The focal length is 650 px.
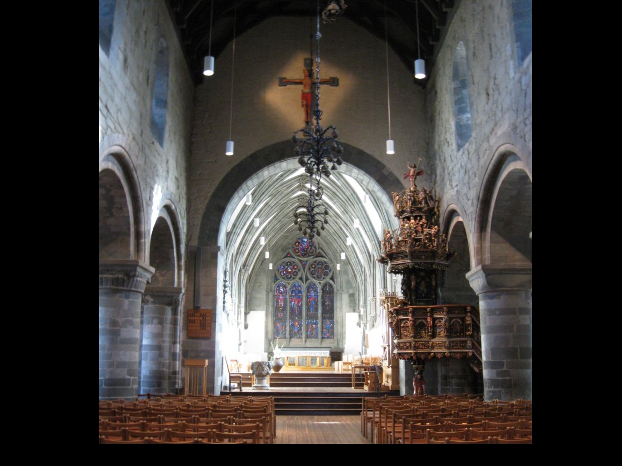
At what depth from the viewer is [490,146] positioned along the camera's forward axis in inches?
442

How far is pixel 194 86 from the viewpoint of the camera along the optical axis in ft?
57.0

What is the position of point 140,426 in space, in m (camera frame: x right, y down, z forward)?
(-1.59, 1.81, 6.05)

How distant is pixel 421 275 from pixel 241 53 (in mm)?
7892

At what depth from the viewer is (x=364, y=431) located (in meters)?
11.7

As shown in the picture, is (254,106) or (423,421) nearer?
(423,421)

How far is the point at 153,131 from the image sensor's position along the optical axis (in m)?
13.8

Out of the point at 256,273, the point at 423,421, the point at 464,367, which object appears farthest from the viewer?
the point at 256,273

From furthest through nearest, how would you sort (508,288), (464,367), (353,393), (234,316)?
(234,316) > (353,393) > (464,367) > (508,288)

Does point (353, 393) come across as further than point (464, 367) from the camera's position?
Yes

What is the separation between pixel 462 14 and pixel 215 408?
963 centimetres

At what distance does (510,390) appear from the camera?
38.1 ft

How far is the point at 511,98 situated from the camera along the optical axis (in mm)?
10127

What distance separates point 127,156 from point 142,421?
19.3 ft

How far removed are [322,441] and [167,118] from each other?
25.5 feet

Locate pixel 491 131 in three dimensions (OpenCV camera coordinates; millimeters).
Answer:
(3146, -1774, 11229)

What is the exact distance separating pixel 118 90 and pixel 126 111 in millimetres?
576

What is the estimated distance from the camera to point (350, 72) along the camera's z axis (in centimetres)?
1760

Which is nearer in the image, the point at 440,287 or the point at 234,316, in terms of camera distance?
the point at 440,287

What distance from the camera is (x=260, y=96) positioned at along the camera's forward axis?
17.4 metres

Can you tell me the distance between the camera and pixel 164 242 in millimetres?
15626

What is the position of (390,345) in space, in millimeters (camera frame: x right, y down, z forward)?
(2277, 3213, 18454)

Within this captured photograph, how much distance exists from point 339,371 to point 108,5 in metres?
19.7
